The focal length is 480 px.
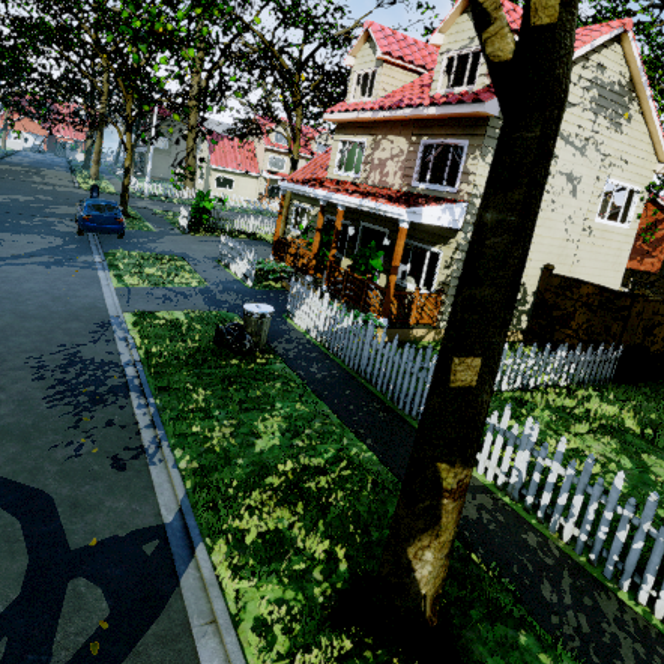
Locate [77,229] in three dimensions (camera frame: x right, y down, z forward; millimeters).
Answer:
(-10470, -4309, 19382)

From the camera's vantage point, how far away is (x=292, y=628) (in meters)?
4.64

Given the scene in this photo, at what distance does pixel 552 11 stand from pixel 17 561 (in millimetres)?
6562

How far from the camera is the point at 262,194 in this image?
49.0 meters

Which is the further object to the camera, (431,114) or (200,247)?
(200,247)

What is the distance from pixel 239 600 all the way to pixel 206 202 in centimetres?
2161

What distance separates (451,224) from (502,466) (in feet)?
23.0

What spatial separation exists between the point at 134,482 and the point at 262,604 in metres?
2.29

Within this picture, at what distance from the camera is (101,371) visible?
8575mm

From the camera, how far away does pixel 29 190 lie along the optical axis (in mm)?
29632

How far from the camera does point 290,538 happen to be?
5.58 meters

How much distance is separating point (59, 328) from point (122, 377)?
2.60m

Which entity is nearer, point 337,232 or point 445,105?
point 445,105

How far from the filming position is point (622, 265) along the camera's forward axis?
16.6 meters

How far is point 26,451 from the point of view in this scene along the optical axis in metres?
6.21

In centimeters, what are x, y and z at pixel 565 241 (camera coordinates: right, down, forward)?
(724, -288, 1466)

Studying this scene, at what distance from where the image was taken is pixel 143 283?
46.7 feet

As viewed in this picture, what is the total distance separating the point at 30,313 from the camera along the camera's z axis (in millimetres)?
10460

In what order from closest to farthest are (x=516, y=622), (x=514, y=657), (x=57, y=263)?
(x=514, y=657) → (x=516, y=622) → (x=57, y=263)

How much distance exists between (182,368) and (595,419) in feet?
27.4

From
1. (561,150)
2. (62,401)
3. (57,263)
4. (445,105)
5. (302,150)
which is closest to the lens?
(62,401)

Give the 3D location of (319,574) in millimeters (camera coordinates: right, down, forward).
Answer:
(-130, 2428, 5242)

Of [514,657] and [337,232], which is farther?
[337,232]
